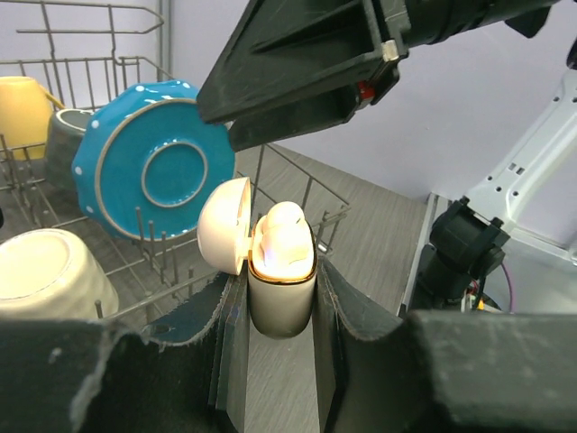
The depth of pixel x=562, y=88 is 15.5 in.
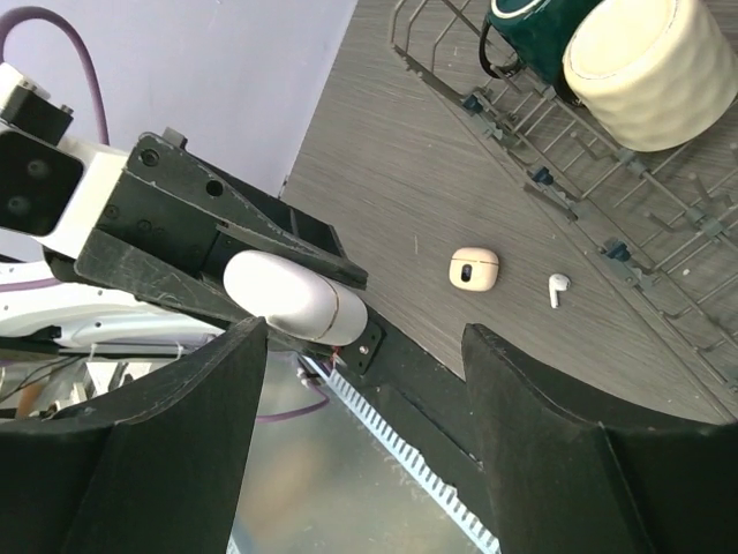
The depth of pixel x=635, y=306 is 14.9 in.
